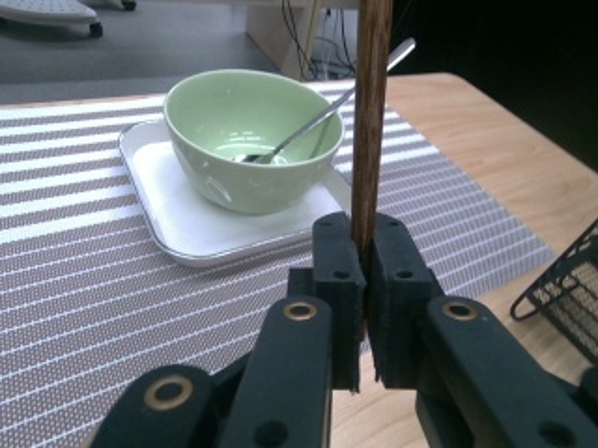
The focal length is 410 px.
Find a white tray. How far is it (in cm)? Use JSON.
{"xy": [208, 236], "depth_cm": 27.5}
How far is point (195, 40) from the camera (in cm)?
179.3
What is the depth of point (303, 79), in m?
1.637
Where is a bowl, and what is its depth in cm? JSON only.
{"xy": [232, 109], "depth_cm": 31.7}
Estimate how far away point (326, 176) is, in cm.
33.5
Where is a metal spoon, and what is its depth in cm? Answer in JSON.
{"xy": [406, 51], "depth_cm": 29.6}
